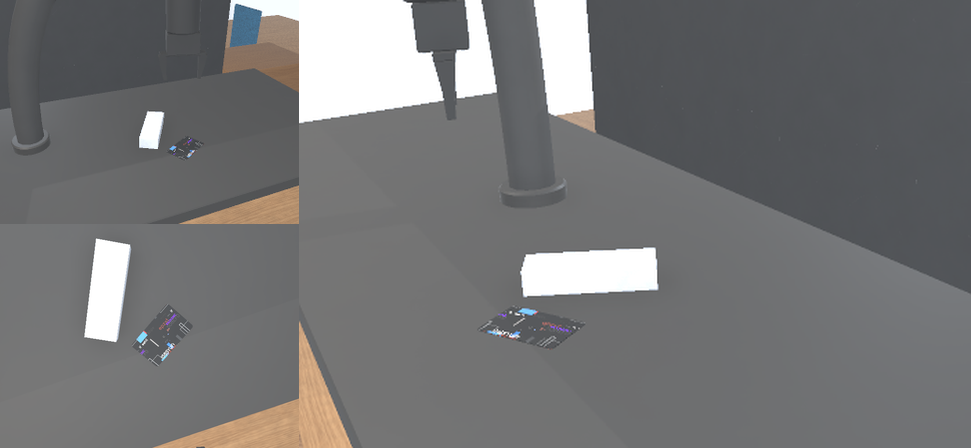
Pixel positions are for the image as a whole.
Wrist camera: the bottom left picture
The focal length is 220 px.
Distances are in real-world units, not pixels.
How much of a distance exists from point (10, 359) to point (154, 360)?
223 millimetres

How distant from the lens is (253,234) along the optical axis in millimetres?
323

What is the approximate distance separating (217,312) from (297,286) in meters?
0.127

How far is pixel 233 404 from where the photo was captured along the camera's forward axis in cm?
36.7

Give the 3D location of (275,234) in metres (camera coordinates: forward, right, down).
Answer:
(0.323, 0.183, -0.148)

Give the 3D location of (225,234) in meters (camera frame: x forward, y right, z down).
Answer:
(0.321, 0.110, -0.147)

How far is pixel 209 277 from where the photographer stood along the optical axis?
0.331 metres

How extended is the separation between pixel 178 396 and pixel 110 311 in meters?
0.176

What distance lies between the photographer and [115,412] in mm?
364

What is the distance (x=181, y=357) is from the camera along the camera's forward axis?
13.81 inches

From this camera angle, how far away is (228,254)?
0.326 metres

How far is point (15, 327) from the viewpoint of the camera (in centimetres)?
33.6

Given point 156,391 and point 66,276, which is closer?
point 66,276

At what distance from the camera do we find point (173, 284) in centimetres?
33.1

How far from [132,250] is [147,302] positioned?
0.254 ft

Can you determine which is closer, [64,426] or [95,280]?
[95,280]

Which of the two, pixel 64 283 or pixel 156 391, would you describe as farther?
pixel 156 391
